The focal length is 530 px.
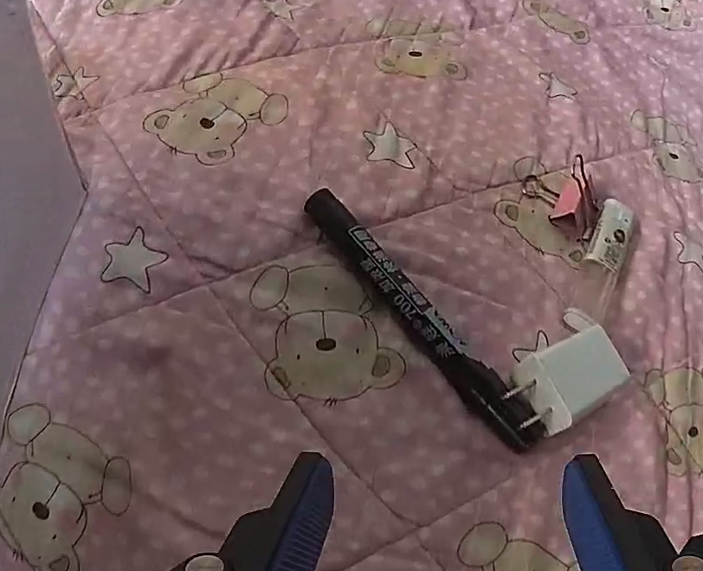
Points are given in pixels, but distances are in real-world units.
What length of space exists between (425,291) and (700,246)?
0.574 ft

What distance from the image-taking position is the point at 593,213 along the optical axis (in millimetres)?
253

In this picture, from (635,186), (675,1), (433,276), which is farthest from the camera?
(675,1)

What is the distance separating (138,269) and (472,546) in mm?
168

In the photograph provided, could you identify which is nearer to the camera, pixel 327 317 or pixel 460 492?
pixel 460 492

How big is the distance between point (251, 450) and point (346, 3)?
267 mm

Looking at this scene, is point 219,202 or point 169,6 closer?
point 219,202

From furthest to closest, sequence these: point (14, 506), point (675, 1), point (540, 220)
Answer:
point (675, 1) → point (540, 220) → point (14, 506)

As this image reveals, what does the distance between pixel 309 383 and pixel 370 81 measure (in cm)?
16.7

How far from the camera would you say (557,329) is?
0.725ft

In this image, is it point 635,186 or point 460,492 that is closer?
point 460,492

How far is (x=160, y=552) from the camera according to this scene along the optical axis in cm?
15.9

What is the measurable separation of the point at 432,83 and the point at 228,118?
0.372 feet

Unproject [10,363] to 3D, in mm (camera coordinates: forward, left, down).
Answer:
(171, 131, 26)

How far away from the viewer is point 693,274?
0.817ft

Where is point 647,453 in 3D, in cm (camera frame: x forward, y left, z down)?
(19.8, -12.7, 7.3)

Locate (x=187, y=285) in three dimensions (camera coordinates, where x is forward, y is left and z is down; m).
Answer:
(0.207, 0.066, -0.001)

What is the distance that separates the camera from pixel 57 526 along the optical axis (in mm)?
157

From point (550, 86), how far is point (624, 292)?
0.468 ft

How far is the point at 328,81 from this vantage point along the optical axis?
10.59 inches

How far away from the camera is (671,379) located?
0.217 metres

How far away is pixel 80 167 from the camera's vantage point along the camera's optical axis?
0.224 meters

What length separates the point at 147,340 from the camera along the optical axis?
194 mm
